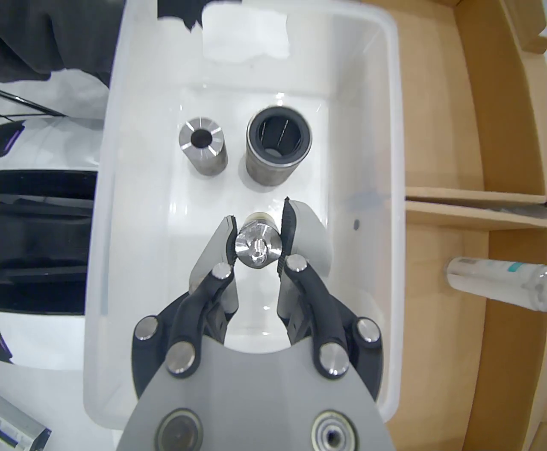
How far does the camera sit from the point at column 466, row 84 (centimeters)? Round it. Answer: 26 centimeters
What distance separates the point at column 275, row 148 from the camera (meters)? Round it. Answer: 0.21 meters
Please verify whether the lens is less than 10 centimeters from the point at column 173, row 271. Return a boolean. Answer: false
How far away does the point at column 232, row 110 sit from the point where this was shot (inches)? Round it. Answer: 9 inches
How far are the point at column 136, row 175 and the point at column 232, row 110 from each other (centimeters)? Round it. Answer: 13 centimeters
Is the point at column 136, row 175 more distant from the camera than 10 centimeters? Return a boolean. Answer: true
